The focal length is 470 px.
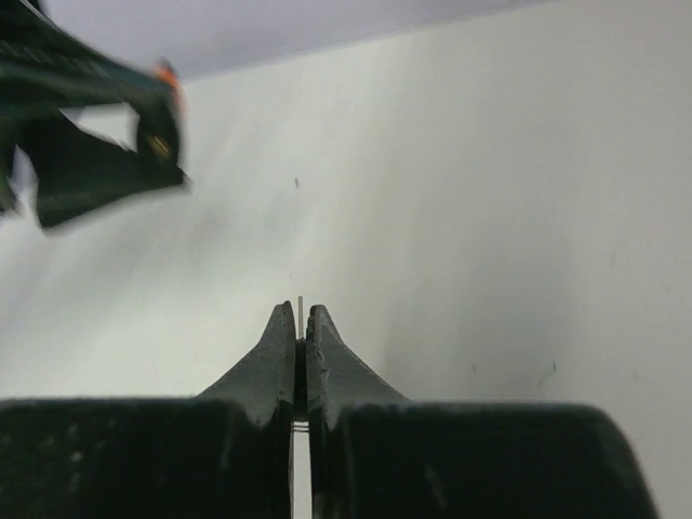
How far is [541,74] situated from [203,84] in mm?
463

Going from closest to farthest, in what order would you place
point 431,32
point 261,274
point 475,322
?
point 475,322 < point 261,274 < point 431,32

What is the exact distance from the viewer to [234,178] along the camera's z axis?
0.50 m

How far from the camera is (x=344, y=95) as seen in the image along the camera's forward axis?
51.9cm

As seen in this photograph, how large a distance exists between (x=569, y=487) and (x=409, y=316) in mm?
300

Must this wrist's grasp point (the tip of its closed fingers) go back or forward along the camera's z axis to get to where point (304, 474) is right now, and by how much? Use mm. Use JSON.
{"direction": "back", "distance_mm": 68}

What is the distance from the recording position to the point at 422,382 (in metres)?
0.30

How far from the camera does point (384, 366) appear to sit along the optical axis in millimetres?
314

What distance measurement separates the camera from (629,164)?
33.9 cm

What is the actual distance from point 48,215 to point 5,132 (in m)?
0.04

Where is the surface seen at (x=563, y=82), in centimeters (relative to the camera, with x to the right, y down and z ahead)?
(18.3, -14.9, 40.9)

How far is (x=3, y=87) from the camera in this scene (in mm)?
178

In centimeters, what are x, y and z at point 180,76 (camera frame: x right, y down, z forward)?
(-26.5, -29.2, 72.5)

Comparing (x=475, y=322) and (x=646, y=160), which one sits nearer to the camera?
(x=475, y=322)

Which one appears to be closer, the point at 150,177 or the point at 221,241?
the point at 150,177

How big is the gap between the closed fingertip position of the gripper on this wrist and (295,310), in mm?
217

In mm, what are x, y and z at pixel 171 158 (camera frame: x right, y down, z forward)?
(-92, -53, 238)

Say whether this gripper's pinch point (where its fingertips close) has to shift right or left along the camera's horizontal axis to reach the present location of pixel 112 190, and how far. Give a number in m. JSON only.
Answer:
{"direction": "left", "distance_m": 0.106}

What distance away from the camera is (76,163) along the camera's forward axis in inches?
9.43

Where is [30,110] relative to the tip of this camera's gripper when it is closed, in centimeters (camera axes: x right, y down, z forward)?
(-12.2, -8.1, 4.1)

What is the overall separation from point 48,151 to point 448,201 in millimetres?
279

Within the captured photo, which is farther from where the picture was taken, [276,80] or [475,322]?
[276,80]

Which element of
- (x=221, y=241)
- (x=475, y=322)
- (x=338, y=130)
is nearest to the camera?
(x=475, y=322)

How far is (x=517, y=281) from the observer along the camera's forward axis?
31.7 centimetres

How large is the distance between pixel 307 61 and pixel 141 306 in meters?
0.37

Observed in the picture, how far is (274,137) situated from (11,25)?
1.045 feet

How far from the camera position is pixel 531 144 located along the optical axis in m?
0.38
